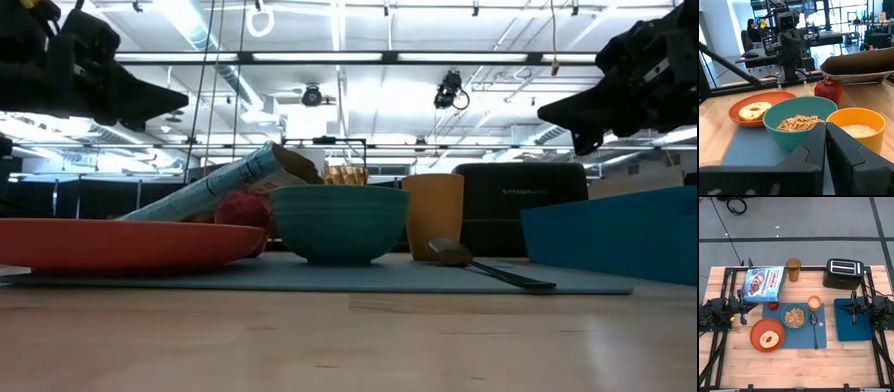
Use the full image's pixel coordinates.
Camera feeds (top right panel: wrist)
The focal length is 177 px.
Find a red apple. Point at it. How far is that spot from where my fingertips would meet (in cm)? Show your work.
Where the fingertips would meet: pixel (827, 128), depth ≈ 10.9 cm
Red apple: pixel (828, 89), depth ≈ 45.4 cm
Forward = object depth - fingertip depth = 45.4 - 10.9 = 34.5 cm
Right of the fingertips ≈ 3.8 cm
Down from the fingertips ≈ -4.2 cm
Distance = √(forward² + right² + down²) = √(34.5² + 3.8² + (-4.2)²) = 35.0 cm
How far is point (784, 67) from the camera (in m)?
0.720
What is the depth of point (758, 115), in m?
0.459
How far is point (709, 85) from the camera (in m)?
0.716
